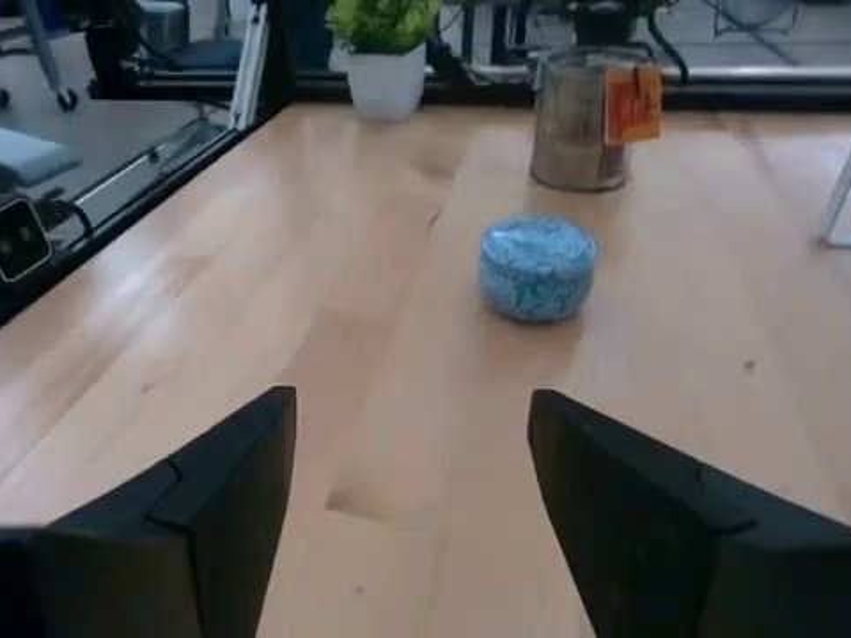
1. Along the approach direction, how far is the blue disc past the fingertips?
(A) 0.254 meters
(B) 0.129 meters
(C) 0.181 meters
(D) 0.092 meters
(C) 0.181 meters
2. Compute the lateral displacement of the blue disc from the center of the fingertips.
(A) right 0.076 meters
(B) left 0.076 meters
(A) right 0.076 meters
